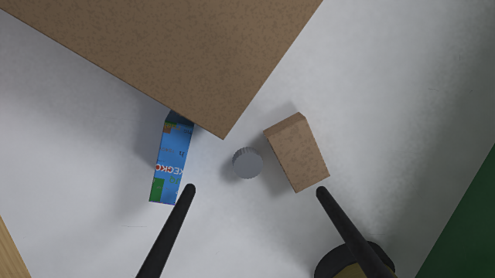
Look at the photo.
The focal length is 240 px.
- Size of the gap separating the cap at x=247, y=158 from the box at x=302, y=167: 1.2 cm
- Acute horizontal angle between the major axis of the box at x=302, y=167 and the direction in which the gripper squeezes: 61 deg
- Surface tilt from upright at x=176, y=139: 90 deg
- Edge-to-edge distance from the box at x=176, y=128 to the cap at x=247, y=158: 3.9 cm
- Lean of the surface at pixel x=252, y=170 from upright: 90 deg
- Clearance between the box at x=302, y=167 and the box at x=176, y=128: 5.6 cm
